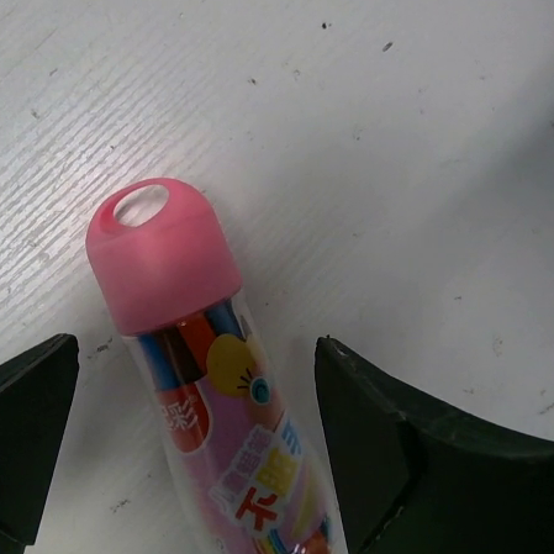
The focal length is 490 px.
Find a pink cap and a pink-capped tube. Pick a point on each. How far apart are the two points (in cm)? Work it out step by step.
Pink cap: at (164, 269), depth ~ 13.7 cm
Pink-capped tube: at (249, 478), depth ~ 14.4 cm
Difference in the image plane ~ 6.7 cm
Depth difference = 14.4 - 13.7 = 0.7 cm
Total distance = sqrt(difference in the image plane**2 + depth difference**2) = sqrt(6.7**2 + 0.7**2) = 6.7 cm
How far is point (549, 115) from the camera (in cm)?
18.4
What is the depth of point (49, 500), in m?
0.18
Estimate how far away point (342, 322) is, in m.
0.19
